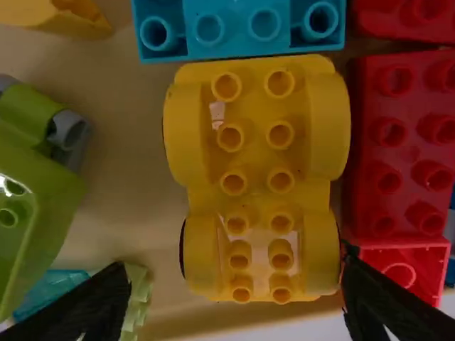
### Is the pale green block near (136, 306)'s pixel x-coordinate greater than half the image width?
No

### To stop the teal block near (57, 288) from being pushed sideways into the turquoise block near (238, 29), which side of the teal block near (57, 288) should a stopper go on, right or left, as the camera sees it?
Right

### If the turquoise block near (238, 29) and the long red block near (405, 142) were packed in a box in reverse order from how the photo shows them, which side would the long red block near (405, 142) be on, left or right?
Left

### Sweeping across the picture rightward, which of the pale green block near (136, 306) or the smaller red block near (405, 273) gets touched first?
The pale green block

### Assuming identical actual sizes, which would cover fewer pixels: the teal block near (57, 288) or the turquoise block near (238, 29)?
The teal block

